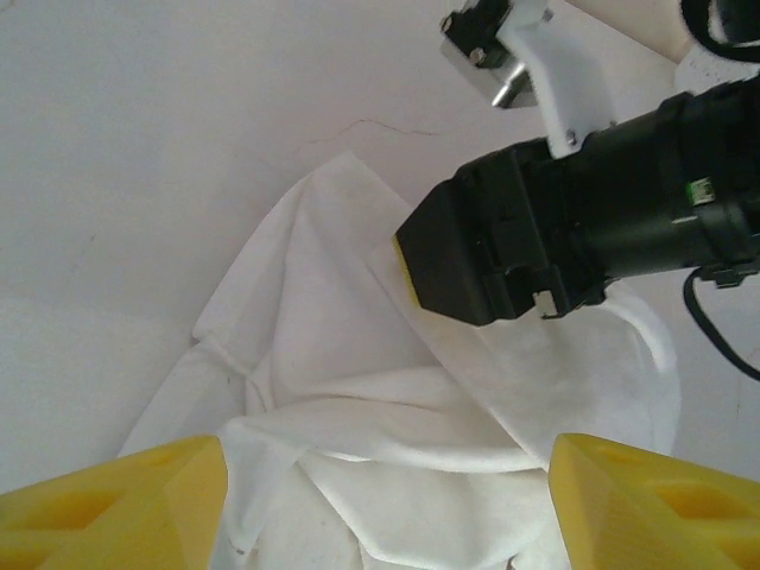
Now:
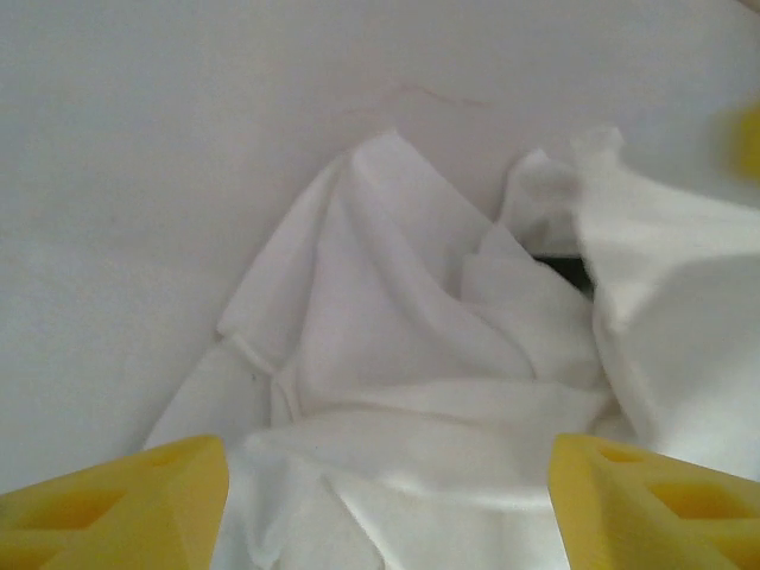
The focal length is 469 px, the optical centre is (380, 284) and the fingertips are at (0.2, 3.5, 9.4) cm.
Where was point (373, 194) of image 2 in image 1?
[335, 208]
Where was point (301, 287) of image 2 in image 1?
[271, 294]
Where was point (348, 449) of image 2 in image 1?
[321, 426]
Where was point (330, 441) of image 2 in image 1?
[304, 420]
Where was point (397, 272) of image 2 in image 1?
[359, 275]
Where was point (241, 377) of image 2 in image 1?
[216, 378]
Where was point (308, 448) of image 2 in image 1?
[284, 431]
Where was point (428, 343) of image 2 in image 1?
[390, 339]
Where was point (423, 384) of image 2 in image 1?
[387, 371]
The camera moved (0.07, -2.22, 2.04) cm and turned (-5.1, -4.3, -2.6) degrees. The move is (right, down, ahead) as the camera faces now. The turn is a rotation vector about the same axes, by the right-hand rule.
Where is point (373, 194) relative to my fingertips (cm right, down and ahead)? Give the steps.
In image 1: (335, 208)
Lens distortion: small
Corrected for the turn = (335, 208) rotated by (5.1, 4.3, 2.6) degrees = (374, 164)
Parallax in y = 164 - 194 = -30 px
Pixels from centre = 164 - 284 = -120 px
Depth = (focal length · move down - pixels from centre · move ahead) / parallax = (469 · (-2.22) - (-120) · 2.04) / (-30) = (-1041.18 - (-244.8)) / (-30) = -796.38 / (-30) = 26.5 cm
Right of the camera = (x - centre x) · depth / focal length = (373 - 380) · 26.5 / 469 = -0.4 cm
Down from the camera = (y - centre y) · depth / focal length = (194 - 284) · 26.5 / 469 = -5.1 cm
Offset = (right, down, depth) - fingertips = (-0.4, -5.1, 26.5) - (0.2, 3.5, 9.4) = (-0.6, -8.6, 17.1) cm
Is that point where the fingertips would close? no
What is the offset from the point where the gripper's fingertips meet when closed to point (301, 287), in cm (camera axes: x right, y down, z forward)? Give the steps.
In image 1: (271, 294)
Lens distortion: small
Corrected for the turn = (271, 294) rotated by (5.1, 4.3, 2.6) degrees = (308, 248)
Parallax in y = 248 - 287 = -39 px
Pixels from centre = 248 - 284 = -36 px
Depth = (focal length · move down - pixels from centre · move ahead) / parallax = (469 · (-2.22) - (-36) · 2.04) / (-39) = (-1041.18 - (-73.44)) / (-39) = -967.74 / (-39) = 24.8 cm
Right of the camera = (x - centre x) · depth / focal length = (301 - 380) · 24.8 / 469 = -4.2 cm
Down from the camera = (y - centre y) · depth / focal length = (287 - 284) · 24.8 / 469 = 0.2 cm
Offset = (right, down, depth) - fingertips = (-4.2, 0.2, 24.8) - (0.2, 3.5, 9.4) = (-4.4, -3.3, 15.4) cm
Is that point where the fingertips would close? no
